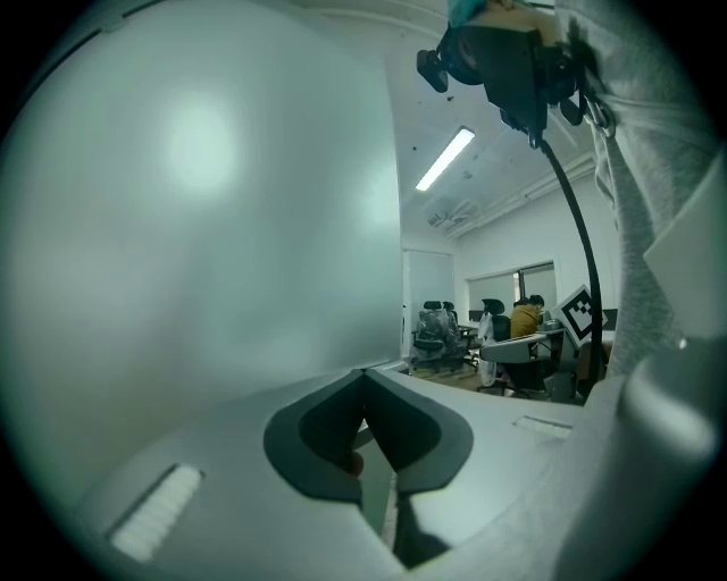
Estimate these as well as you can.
What's the depth to the spot at pixel (407, 174)? Answer in m. Roughly is fine. Number only.
Answer: 2.9
What's the depth to the spot at pixel (439, 377)? Answer in m. Roughly is fine. Number only.
Answer: 2.2
What's the depth to the spot at pixel (465, 159)? Answer in m. Roughly is fine. Number only.
Answer: 2.1
What's the depth to the spot at pixel (431, 203)? Answer in m. Roughly is fine. Number only.
Answer: 3.2
What's the depth to the spot at pixel (434, 216)? Answer in m. Roughly is fine. Number only.
Answer: 3.5
What's the depth to the spot at pixel (432, 333)? Answer in m. Roughly is fine. Number only.
Answer: 2.9
Determine the distance from the spot at pixel (407, 174) to the spot at pixel (465, 159). Answer in m. Roughly is fine. Number only.
Answer: 1.1
